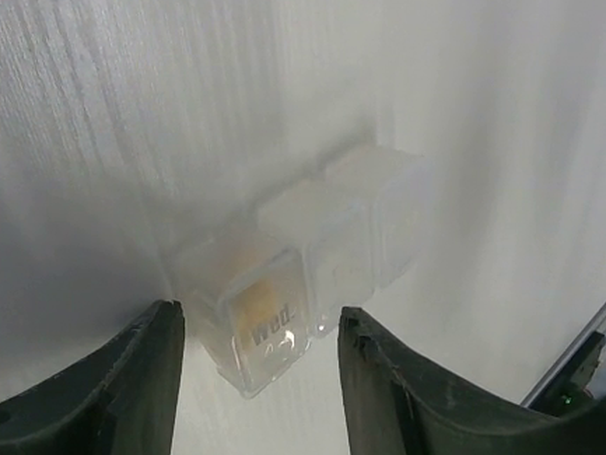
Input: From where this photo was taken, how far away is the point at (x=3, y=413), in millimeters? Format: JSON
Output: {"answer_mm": 73}
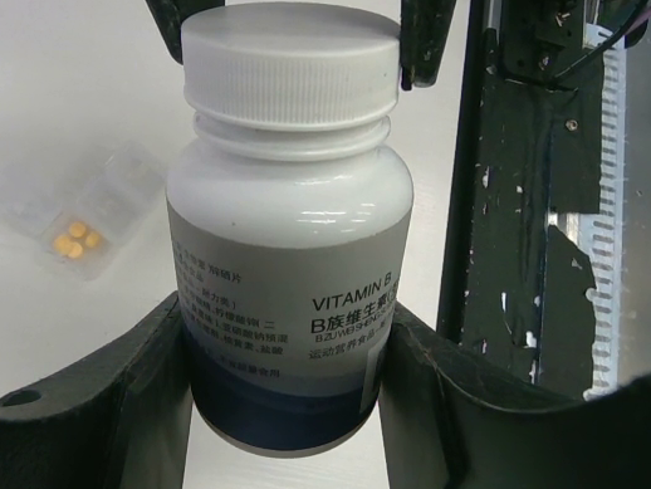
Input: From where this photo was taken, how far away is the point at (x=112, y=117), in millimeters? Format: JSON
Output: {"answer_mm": 327}
